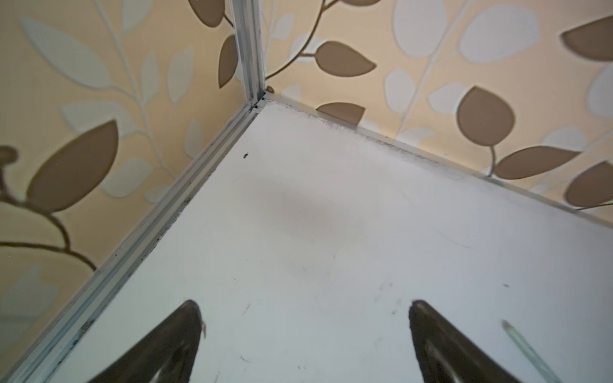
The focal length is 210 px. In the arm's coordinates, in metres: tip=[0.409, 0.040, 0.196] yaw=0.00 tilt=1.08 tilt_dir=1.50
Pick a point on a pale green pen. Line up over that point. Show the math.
Pale green pen: pixel (543, 369)
Going straight down, the gripper lands at: (284, 333)
Offset right in the image ≈ 0.307 m
Offset up in the image ≈ -0.032 m
Image right, in the arm's axes = (cos(yaw), sin(yaw)) = (cos(0.00), sin(0.00)) = (1.000, 0.000)
Image up, in the arm's axes = (-sin(yaw), cos(yaw)) = (0.000, 1.000)
Move = offset right × image right + offset up × image up = 0.307 × (1.000, 0.000) + (-0.032) × (0.000, 1.000) = (0.307, -0.032) m
Goal = tip + move = (0.409, 0.040) + (0.307, -0.032) = (0.716, 0.008) m
Length of the move = √(0.307² + (-0.032)²) = 0.309 m
Lined up before moving (within 0.02 m)? 0.309 ≥ 0.02, so no
